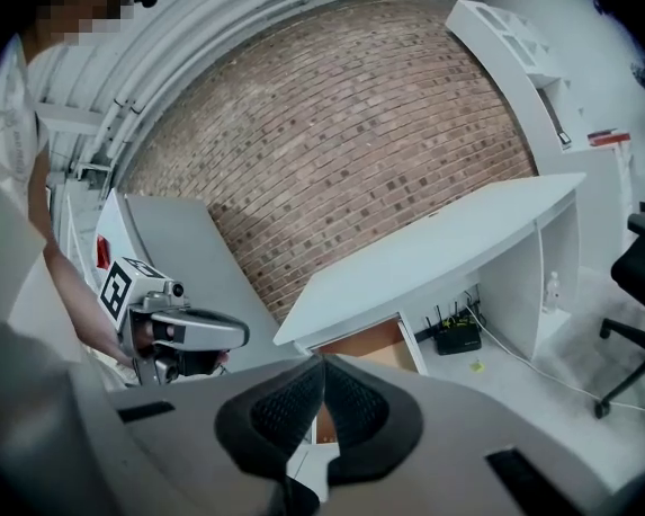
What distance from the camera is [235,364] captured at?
59.5 cm

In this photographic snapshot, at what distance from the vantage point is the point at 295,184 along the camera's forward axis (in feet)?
2.95

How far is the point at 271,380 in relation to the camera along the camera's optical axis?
68 millimetres

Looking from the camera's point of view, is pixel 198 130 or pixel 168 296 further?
pixel 198 130

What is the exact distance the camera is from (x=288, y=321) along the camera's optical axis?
1.692 ft

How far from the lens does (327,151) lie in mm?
844

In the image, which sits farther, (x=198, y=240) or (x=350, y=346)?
(x=198, y=240)

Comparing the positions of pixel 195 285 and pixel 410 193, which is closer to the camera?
pixel 195 285

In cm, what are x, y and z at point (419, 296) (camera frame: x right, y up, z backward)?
(25.6, -10.1, -40.7)

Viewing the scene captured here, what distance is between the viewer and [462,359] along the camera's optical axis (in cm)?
66.0

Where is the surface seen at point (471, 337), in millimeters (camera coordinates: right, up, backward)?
(825, -429, -703)

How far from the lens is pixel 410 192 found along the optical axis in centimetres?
83.7

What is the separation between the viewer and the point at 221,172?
0.93m

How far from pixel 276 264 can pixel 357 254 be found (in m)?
0.48

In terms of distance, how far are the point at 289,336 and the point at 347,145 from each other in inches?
36.63

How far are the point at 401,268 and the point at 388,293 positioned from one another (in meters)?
0.12

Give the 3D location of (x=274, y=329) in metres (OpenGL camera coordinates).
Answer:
(-0.299, -0.437, -0.973)

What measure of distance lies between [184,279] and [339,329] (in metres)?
0.64

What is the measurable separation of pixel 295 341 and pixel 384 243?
58.2cm

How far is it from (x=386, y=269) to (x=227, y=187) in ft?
3.33

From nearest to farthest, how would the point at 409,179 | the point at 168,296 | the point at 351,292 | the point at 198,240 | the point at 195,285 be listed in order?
the point at 168,296 < the point at 351,292 < the point at 195,285 < the point at 198,240 < the point at 409,179

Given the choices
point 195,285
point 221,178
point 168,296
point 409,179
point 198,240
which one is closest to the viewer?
point 168,296

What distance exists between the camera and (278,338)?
0.43 metres
